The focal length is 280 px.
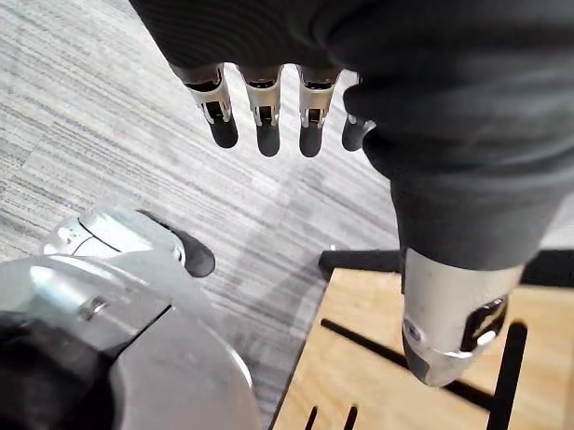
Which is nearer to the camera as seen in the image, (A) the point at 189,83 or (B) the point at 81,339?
(A) the point at 189,83

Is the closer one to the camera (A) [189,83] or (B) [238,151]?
(A) [189,83]

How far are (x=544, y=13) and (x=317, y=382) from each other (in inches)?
21.28

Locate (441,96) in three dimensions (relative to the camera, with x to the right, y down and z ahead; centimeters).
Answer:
(2.6, -2.0, 4.8)

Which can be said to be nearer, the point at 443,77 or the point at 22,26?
the point at 443,77

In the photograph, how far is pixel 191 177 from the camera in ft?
2.019

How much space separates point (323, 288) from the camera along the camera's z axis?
0.679 m

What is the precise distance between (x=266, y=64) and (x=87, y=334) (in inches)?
7.11

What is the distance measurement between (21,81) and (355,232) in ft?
2.469

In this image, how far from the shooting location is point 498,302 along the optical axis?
0.235 feet

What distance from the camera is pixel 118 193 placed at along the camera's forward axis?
0.565 m

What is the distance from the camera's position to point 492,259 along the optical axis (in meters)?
0.063

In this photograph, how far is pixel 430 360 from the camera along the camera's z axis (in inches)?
3.67

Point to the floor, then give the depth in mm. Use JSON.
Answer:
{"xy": [103, 112], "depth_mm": 577}

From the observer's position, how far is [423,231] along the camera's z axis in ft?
0.217

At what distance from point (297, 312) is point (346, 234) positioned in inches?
9.05

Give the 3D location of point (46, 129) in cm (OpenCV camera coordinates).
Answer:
(-44.2, -15.6, 54.0)

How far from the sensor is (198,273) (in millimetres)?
581
